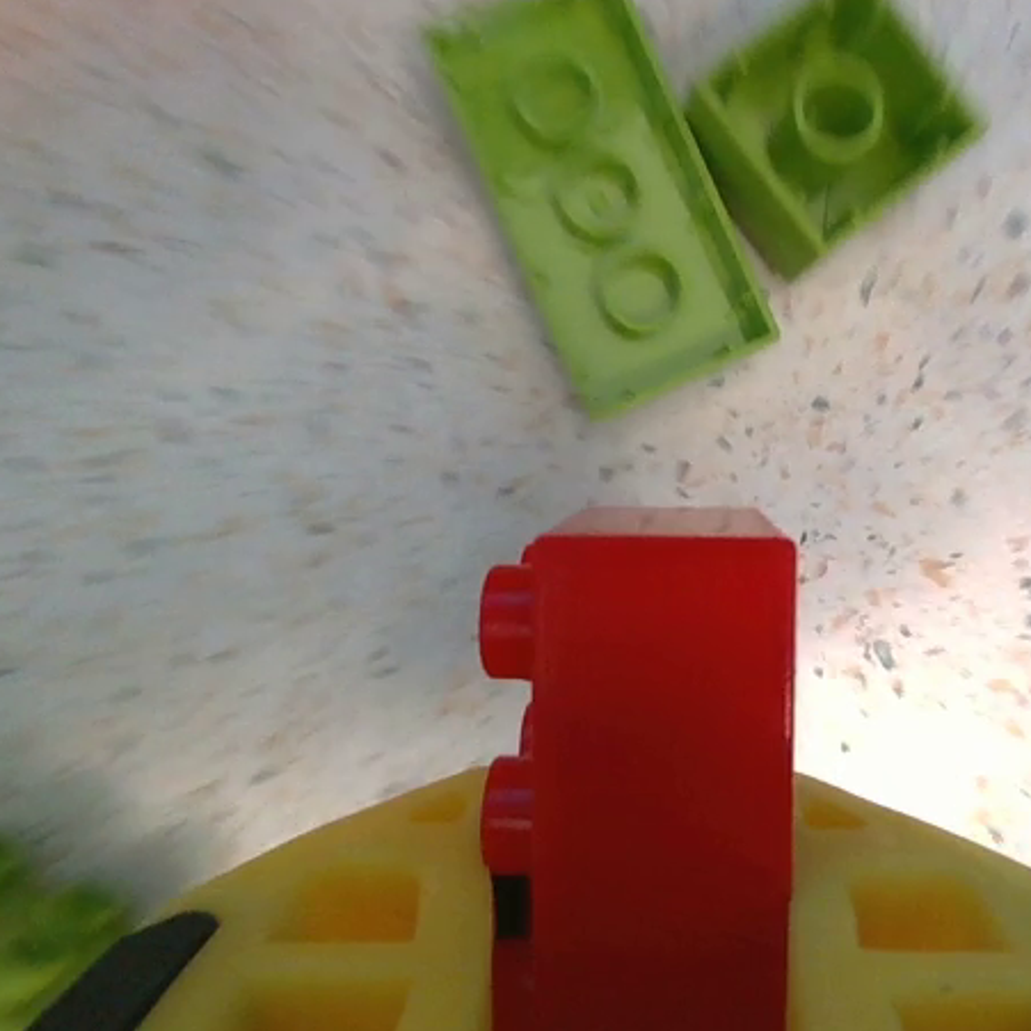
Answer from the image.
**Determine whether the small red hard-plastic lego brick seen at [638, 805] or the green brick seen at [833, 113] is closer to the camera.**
the small red hard-plastic lego brick

